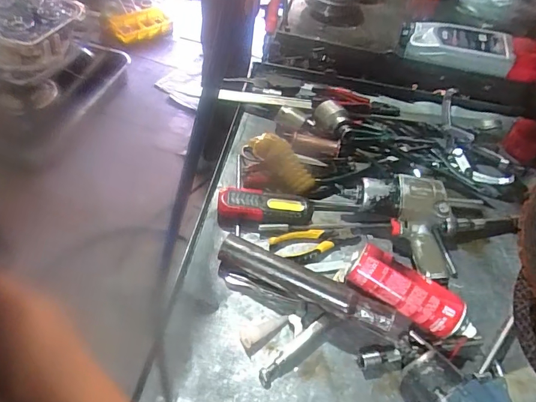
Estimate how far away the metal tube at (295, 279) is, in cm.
64.7
